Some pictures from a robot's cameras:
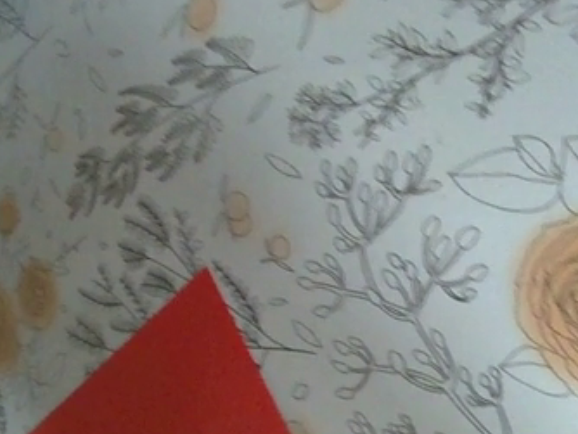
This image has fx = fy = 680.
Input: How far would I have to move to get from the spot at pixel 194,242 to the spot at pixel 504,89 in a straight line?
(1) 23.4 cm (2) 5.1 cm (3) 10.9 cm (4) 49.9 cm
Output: 3
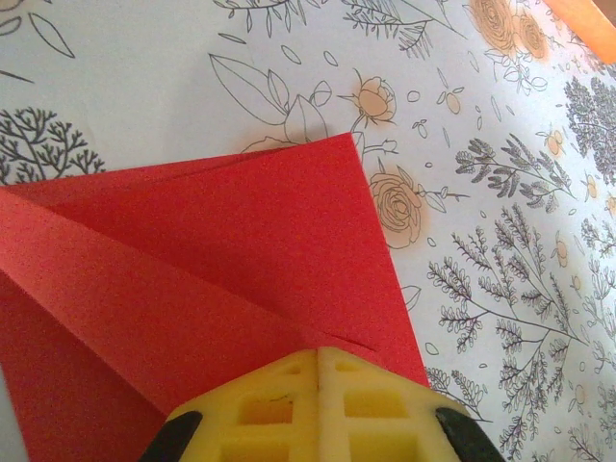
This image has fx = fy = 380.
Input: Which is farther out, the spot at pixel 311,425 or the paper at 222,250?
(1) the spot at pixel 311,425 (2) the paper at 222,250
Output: 2
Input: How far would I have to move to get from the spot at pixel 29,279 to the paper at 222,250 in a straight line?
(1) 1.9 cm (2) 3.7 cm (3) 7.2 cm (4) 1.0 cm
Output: 2
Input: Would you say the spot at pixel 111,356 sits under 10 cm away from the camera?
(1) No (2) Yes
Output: 2
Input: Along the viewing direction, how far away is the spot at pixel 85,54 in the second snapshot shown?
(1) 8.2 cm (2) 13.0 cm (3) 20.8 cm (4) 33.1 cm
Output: 1
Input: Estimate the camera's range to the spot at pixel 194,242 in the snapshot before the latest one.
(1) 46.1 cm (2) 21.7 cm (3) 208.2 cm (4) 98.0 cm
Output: 2
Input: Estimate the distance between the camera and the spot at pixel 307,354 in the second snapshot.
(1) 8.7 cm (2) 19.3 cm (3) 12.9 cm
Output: 1
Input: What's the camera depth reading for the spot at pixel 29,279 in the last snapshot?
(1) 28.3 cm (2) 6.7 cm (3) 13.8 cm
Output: 2
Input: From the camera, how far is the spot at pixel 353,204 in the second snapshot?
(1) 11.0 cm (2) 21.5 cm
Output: 1
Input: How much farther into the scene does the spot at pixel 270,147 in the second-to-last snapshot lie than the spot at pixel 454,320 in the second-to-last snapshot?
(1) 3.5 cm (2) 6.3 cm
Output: 1
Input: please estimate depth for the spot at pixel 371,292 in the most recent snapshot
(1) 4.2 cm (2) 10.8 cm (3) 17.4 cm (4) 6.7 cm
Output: 2
